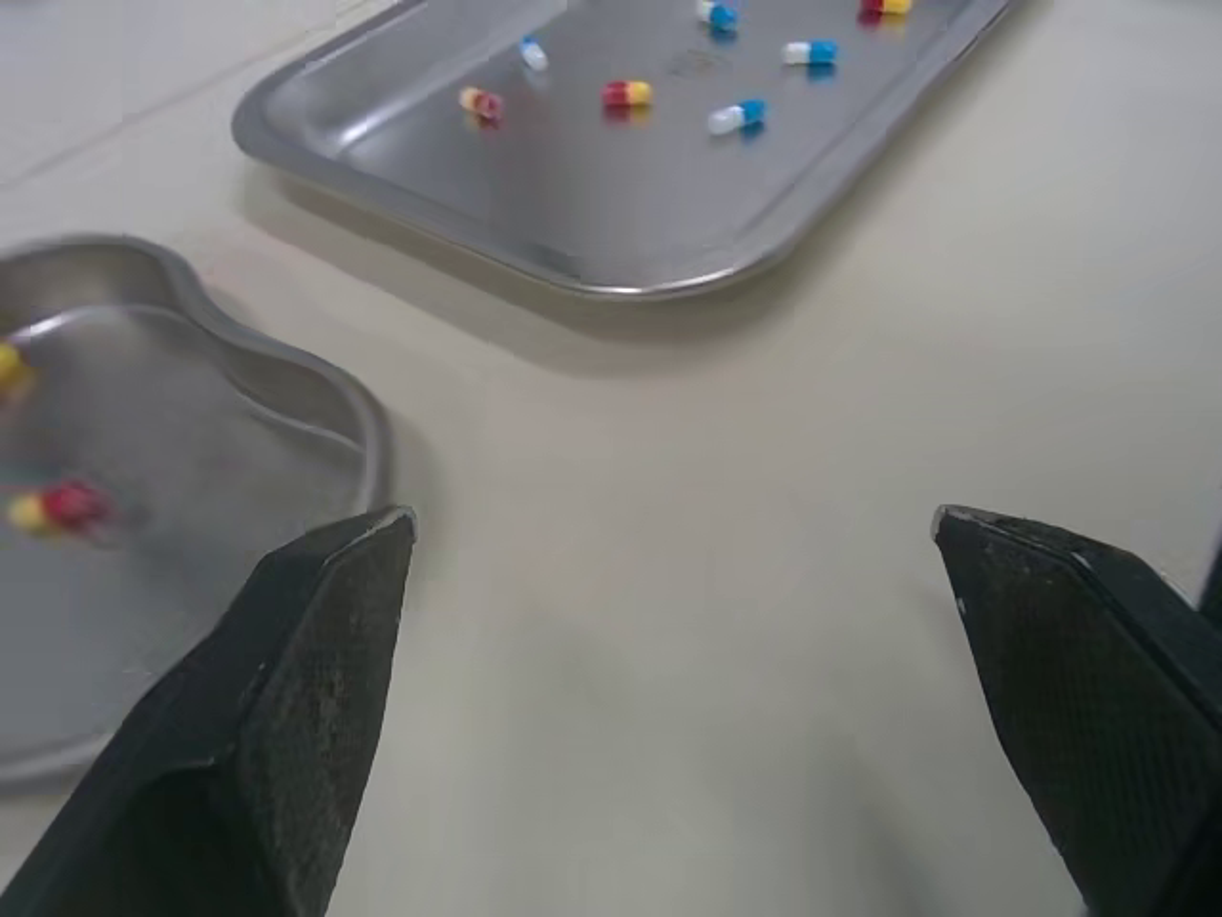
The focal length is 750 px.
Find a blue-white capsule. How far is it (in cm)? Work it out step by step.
Location: (749, 113)
Opposite edges: (709, 125), (764, 108)
Span in the image = sqrt((764 - 709)^2 + (125 - 108)^2) = 58 px
Physical span: about 2.1 cm
Distance = focal length * physical span / span in the image = 750 * 2.1 / 58 = 27.2 cm
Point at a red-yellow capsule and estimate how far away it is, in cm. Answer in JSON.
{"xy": [621, 94], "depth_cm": 27.6}
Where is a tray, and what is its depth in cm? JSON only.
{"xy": [226, 440], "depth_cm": 18.9}
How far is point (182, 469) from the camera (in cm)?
18.6
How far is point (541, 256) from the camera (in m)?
0.19
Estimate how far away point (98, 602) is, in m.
0.17
